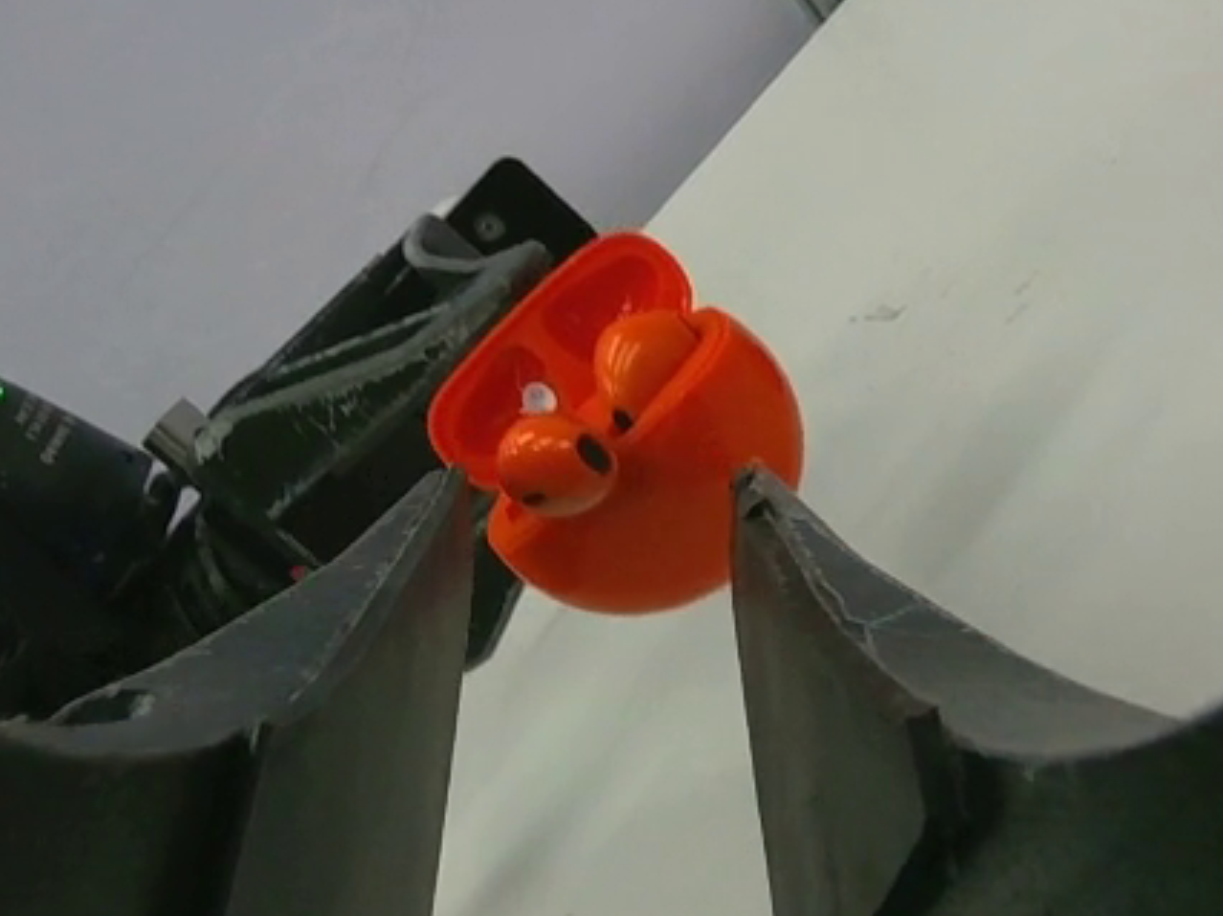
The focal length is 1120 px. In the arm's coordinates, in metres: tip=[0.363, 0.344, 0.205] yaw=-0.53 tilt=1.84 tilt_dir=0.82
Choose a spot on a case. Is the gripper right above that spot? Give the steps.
Case: pixel (661, 503)
Spot straight below the gripper: (600, 489)
Gap right in the picture ≈ 0.004 m
Gap up in the picture ≈ 0.001 m
Picture right, in the arm's axes = (cos(yaw), sin(yaw)) = (cos(-0.53), sin(-0.53)) = (0.863, -0.506)
Picture up, in the arm's axes = (-sin(yaw), cos(yaw)) = (0.506, 0.863)
Move = gap right · picture right + gap up · picture up = 0.004 · (0.863, -0.506) + 0.001 · (0.506, 0.863) = (0.004, -0.001) m
Target = tip + move = (0.363, 0.344) + (0.004, -0.001) = (0.367, 0.343) m
Length of the move = √(0.004² + (-0.001)²) = 0.004 m
Lined up (within 0.02 m)? 0.004 < 0.02, so yes
